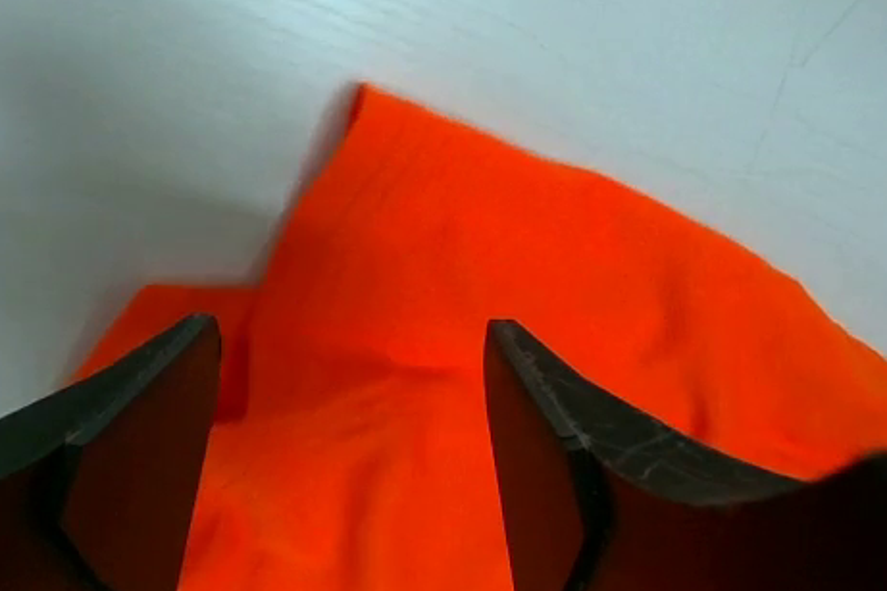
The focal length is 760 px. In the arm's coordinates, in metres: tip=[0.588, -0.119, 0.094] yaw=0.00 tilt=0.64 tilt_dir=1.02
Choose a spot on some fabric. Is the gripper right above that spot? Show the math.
Fabric: at (345, 578)
Where the gripper would land: (261, 220)
Gap right in the picture ≈ 0.018 m
Gap up in the picture ≈ -0.120 m
Picture right, in the arm's axes = (cos(yaw), sin(yaw)) = (cos(0.00), sin(0.00)) = (1.000, 0.000)
Picture up, in the arm's axes = (-sin(yaw), cos(yaw)) = (0.000, 1.000)
Move = gap right · picture right + gap up · picture up = 0.018 · (1.000, 0.000) + (-0.120) · (0.000, 1.000) = (0.018, -0.120) m
New position = tip + move = (0.588, -0.119) + (0.018, -0.120) = (0.606, -0.239) m
Length of the move = √(0.018² + (-0.120)²) = 0.121 m
Lined up (within 0.02 m)? 0.121 ≥ 0.02, so no
